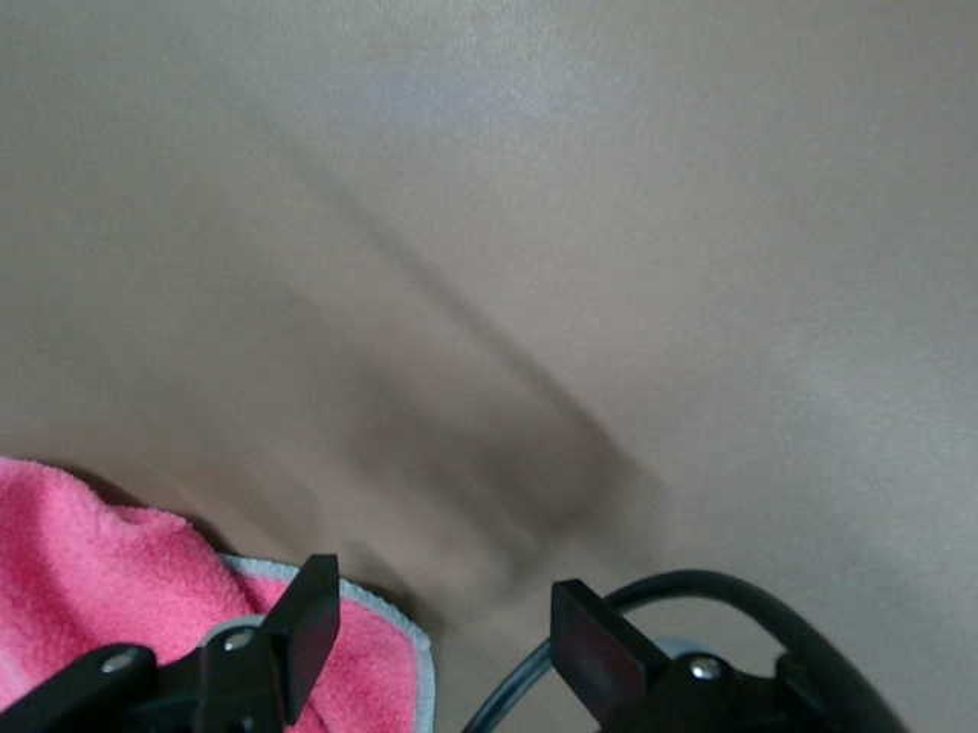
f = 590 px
Input: How much should the hand move in the plane perpendicular to the gripper's axis to point right at the towel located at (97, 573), in inches? Leave out the unit. Positive means right and down.
Output: [-3.9, -0.1]
Input: What's the camera depth reading for the towel, in inches? Leave out the unit.
Output: 6.4
